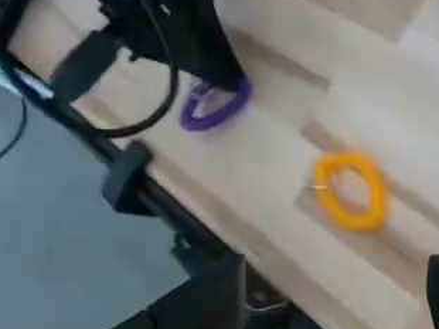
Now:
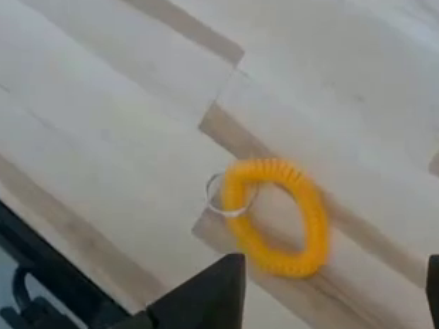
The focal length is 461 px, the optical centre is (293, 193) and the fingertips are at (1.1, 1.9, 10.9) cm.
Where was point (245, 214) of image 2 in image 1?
[330, 190]
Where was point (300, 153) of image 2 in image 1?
[368, 147]
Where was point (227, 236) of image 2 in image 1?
[316, 205]
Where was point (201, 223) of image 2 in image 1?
[299, 198]
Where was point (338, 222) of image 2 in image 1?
[394, 192]
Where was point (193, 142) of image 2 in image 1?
[295, 144]
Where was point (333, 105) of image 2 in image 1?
[390, 114]
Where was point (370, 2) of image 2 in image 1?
[414, 45]
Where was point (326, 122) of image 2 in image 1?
[385, 126]
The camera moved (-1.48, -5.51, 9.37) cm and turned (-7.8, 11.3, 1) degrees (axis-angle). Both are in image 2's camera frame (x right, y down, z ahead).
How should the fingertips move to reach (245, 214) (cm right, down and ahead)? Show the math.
In image 1: (330, 190)
Lens distortion: small
Corrected for the turn = (330, 190) rotated by (7.8, -11.3, -1) degrees = (238, 127)
Shift in y = 127 - 214 = -87 px
Pixels from centre = 127 - 193 = -66 px
Depth = (focal length * move down - pixels from centre * move ahead) / shift = (461 * (-5.51) - (-66) * 9.37) / (-87) = (-2540.11 - (-618.42)) / (-87) = -1921.69 / (-87) = 22.1 cm
Right of the camera = (x - centre x) * depth / focal length = (245 - 293) * 22.1 / 461 = -2.3 cm
Down from the camera = (y - centre y) * depth / focal length = (214 - 193) * 22.1 / 461 = 1.0 cm
Offset = (right, down, depth) - fingertips = (-2.3, 1.0, 22.1) - (1.1, 1.9, 10.9) = (-3.4, -0.9, 11.2) cm
Would closing now pinch that exact spot? no
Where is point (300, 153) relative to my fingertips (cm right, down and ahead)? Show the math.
In image 1: (368, 147)
Lens distortion: small
Corrected for the turn = (368, 147) rotated by (7.8, -11.3, -1) degrees = (276, 83)
Shift in y = 83 - 153 = -70 px
Pixels from centre = 83 - 193 = -110 px
Depth = (focal length * move down - pixels from centre * move ahead) / shift = (461 * (-5.51) - (-110) * 9.37) / (-70) = (-2540.11 - (-1030.7)) / (-70) = -1509.41 / (-70) = 21.6 cm
Right of the camera = (x - centre x) * depth / focal length = (300 - 293) * 21.6 / 461 = 0.3 cm
Down from the camera = (y - centre y) * depth / focal length = (153 - 193) * 21.6 / 461 = -1.9 cm
Offset = (right, down, depth) - fingertips = (0.3, -1.9, 21.6) - (1.1, 1.9, 10.9) = (-0.8, -3.8, 10.7) cm
Would closing now pinch that exact spot? no
